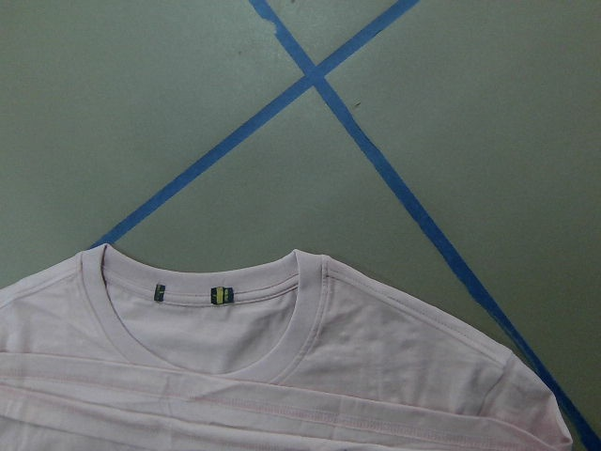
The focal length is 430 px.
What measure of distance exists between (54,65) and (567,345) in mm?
439

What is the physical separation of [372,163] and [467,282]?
10.3cm

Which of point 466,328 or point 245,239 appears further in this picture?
point 245,239

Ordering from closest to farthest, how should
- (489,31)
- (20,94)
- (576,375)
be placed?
(576,375), (489,31), (20,94)

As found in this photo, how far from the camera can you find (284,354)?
30.8 cm

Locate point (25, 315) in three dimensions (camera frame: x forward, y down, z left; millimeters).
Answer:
(351, 74, 224)

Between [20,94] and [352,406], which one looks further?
[20,94]

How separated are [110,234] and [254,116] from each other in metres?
0.146

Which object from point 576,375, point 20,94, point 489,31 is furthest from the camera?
point 20,94

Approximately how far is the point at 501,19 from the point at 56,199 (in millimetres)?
361

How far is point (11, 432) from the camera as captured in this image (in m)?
0.342

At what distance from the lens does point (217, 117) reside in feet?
1.087

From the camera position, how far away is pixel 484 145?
29.2cm

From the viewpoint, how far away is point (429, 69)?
0.302 m

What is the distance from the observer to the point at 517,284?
281 millimetres

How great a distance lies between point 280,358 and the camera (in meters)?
0.309

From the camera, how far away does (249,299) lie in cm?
31.6

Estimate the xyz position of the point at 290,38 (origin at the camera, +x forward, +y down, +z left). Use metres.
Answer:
(0.324, -0.138, 0.008)

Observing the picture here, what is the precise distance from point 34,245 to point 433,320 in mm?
317

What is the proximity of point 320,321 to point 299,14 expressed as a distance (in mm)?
226

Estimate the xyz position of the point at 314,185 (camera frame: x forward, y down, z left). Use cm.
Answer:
(31.3, -2.8, -0.9)

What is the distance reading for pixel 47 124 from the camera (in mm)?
360

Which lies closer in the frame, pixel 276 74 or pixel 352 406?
pixel 352 406
